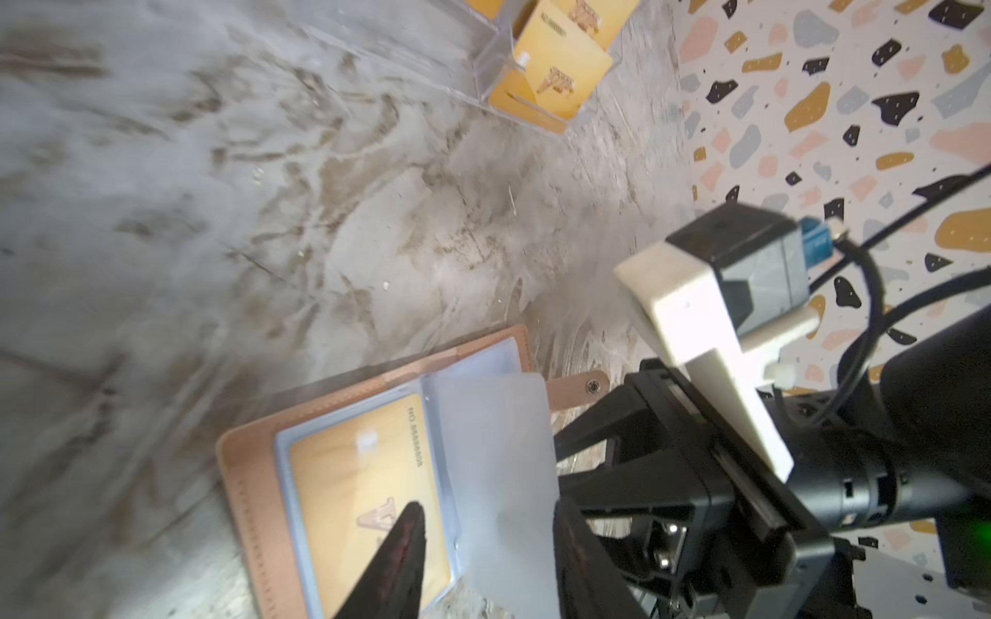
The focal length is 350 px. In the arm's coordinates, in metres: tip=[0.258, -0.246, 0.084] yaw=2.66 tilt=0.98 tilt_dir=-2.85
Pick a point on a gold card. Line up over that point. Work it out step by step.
Gold card: pixel (363, 465)
Where the gripper would land: (371, 475)
Gap right in the picture ~ -0.004 m
Gap up in the picture ~ 0.005 m
Picture right, in the arm's axes = (cos(yaw), sin(yaw)) = (cos(2.66), sin(2.66)) = (-0.886, 0.463)
Picture up, in the arm's axes = (-sin(yaw), cos(yaw)) = (-0.463, -0.886)
Move = gap right * picture right + gap up * picture up = -0.004 * (-0.886, 0.463) + 0.005 * (-0.463, -0.886) = (0.001, -0.006) m
Target = tip + move = (0.258, -0.246) + (0.001, -0.006) = (0.259, -0.252) m
Distance to move = sqrt(0.001**2 + (-0.006)**2) = 0.006 m
Lined up already (within 0.02 m)? 0.006 < 0.02, so yes
